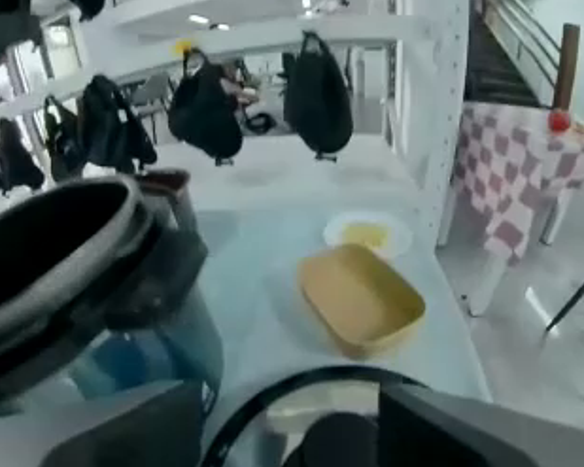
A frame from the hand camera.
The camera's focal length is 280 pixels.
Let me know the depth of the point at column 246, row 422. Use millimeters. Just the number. 221
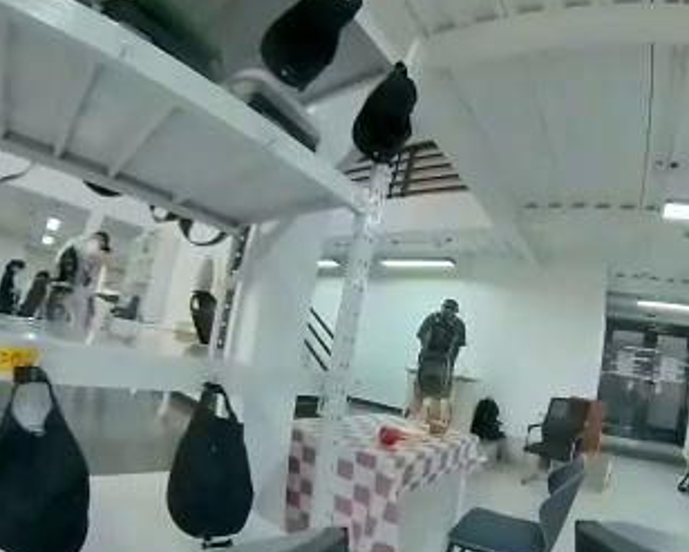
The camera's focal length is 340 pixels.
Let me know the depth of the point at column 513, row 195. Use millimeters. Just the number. 3191
